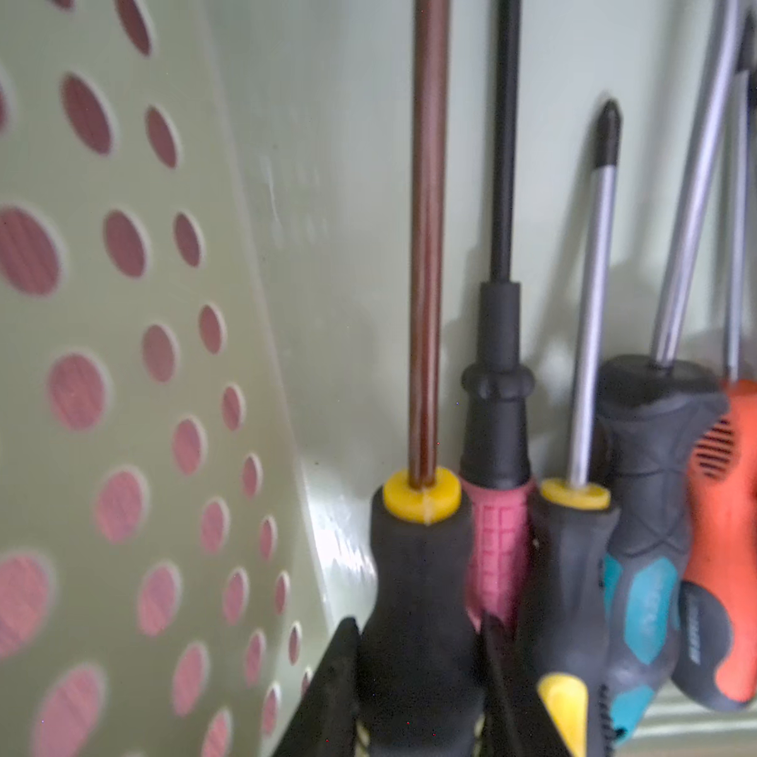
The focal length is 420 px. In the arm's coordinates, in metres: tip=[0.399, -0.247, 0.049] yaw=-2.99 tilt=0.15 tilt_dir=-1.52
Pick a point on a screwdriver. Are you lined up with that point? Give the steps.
Screwdriver: at (560, 621)
Going straight down, the gripper lands at: (425, 624)
Offset right in the image ≈ 0.028 m
Offset up in the image ≈ 0.006 m
Image right, in the arm's axes = (cos(yaw), sin(yaw)) = (cos(-2.99), sin(-2.99)) = (-0.989, -0.151)
Image up, in the arm's axes = (-sin(yaw), cos(yaw)) = (0.151, -0.989)
Move = offset right × image right + offset up × image up = 0.028 × (-0.989, -0.151) + 0.006 × (0.151, -0.989) = (-0.027, -0.010) m
Target = tip + move = (0.399, -0.247) + (-0.027, -0.010) = (0.372, -0.257) m
Length of the move = √((-0.027)² + (-0.010)²) = 0.029 m
Lined up (within 0.02 m)? 0.029 ≥ 0.02, so no
